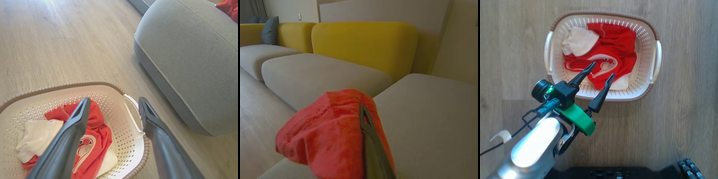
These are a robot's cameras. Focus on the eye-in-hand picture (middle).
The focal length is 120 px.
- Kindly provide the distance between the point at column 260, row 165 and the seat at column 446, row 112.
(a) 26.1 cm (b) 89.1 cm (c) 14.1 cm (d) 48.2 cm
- b
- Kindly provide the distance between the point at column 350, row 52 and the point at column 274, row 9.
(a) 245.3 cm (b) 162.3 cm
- a
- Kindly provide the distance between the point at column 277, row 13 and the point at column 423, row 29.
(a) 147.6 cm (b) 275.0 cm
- b
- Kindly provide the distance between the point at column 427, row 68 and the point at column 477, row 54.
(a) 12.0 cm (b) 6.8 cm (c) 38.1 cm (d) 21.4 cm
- c
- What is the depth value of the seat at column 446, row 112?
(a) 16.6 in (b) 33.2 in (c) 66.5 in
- a
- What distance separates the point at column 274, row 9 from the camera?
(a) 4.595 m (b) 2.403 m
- b
